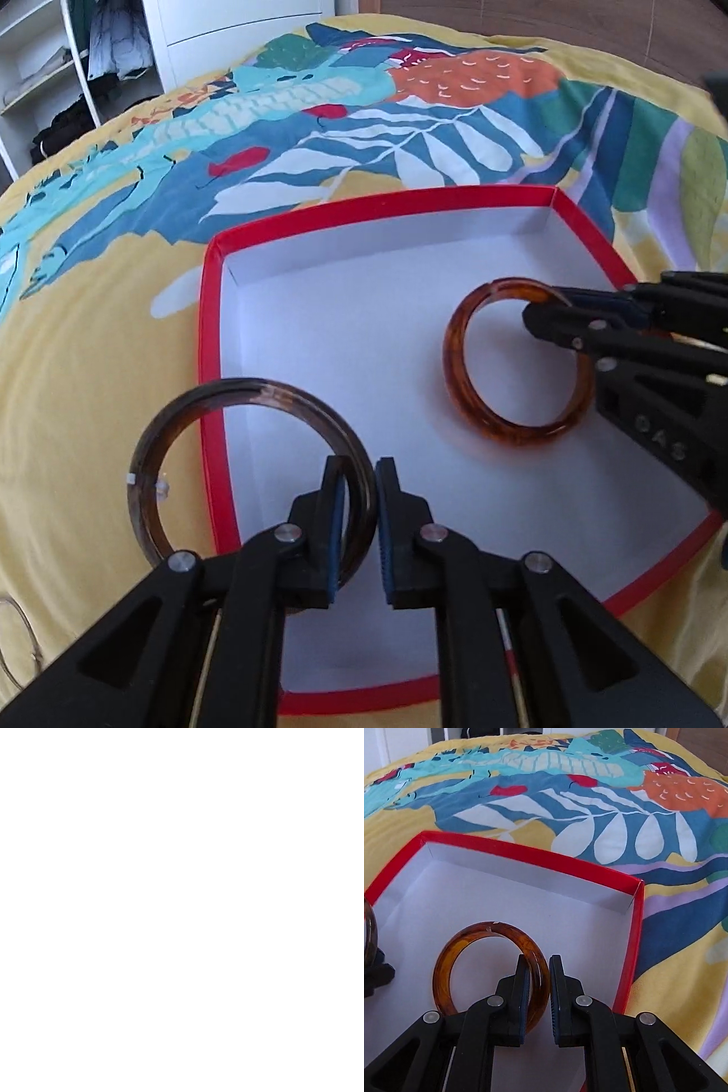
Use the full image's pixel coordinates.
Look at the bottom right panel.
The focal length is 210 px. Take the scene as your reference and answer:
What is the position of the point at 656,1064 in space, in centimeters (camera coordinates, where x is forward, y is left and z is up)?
(4.2, -3.3, -4.6)

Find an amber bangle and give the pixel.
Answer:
(481, 934)

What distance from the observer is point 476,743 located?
63.1cm

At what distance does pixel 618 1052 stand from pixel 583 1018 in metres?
0.02

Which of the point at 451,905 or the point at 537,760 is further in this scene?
the point at 537,760

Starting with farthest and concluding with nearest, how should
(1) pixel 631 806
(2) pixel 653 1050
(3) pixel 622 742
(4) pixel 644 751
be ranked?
1. (3) pixel 622 742
2. (4) pixel 644 751
3. (1) pixel 631 806
4. (2) pixel 653 1050

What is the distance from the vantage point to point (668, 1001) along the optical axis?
110 mm

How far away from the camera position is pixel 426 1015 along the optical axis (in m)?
0.06

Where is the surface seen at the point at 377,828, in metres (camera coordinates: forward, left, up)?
(0.235, 0.274, 0.134)

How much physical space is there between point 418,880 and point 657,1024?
0.21 meters

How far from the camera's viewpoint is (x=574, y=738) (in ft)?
2.11

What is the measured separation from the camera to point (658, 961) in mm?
123

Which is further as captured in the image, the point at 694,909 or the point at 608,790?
the point at 608,790

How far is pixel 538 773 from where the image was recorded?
1.112 feet

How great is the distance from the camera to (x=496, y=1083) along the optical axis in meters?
0.09

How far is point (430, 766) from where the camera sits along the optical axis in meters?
0.44

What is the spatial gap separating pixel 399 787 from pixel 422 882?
0.41 metres

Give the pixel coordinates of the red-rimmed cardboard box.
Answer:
[535,855]

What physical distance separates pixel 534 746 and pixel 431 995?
29.83 inches
